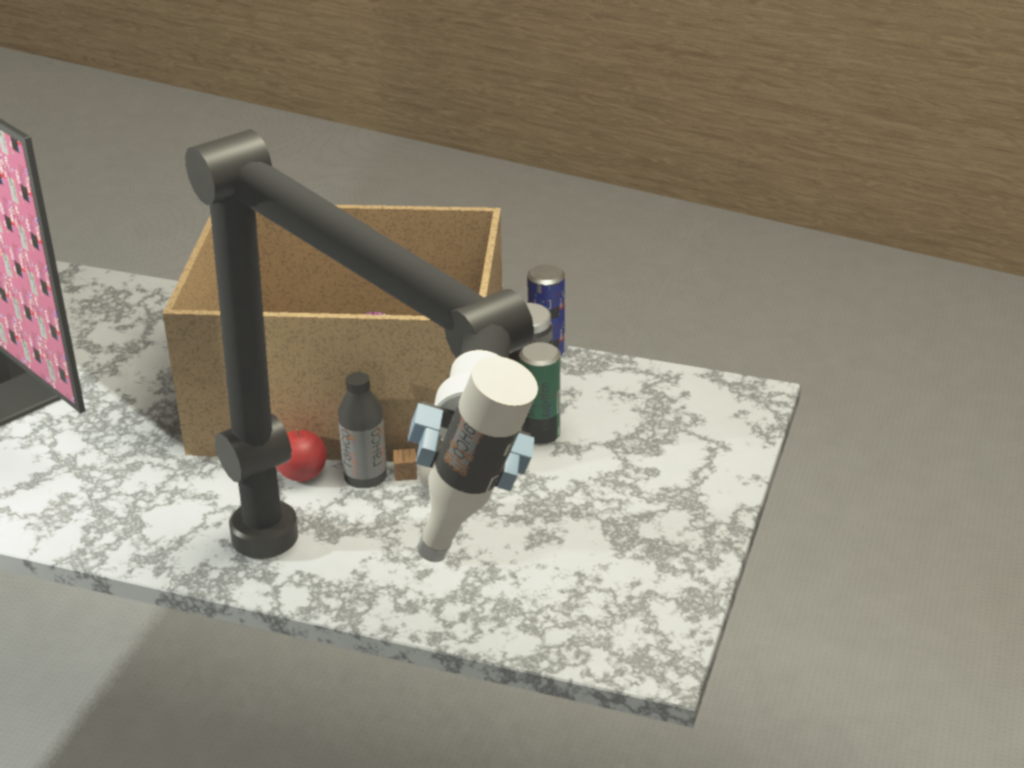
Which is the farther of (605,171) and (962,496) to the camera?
(605,171)

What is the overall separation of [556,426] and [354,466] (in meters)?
0.276

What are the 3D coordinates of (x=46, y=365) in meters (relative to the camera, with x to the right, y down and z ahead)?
(-0.592, -0.024, 2.014)

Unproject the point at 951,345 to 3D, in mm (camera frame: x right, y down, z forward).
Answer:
(1121, -98, 4039)

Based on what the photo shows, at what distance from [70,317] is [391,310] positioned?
504mm

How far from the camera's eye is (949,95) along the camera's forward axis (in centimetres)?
416.4

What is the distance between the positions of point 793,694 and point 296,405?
1397mm

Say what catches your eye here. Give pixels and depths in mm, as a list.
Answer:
- block (405, 464): 2031 mm
- can (548, 392): 2055 mm

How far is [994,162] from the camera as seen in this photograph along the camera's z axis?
4197mm

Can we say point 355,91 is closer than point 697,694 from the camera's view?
No

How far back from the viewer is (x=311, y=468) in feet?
6.617

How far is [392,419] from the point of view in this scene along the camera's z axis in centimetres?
204.1

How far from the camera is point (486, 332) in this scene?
1.568 m

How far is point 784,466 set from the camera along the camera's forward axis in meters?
3.625

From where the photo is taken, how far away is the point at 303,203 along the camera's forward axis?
161.2cm

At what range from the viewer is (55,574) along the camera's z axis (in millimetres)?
1925

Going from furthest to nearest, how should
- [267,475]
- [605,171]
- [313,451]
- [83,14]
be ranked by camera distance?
[83,14] → [605,171] → [313,451] → [267,475]

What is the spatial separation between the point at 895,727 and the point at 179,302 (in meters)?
1.648
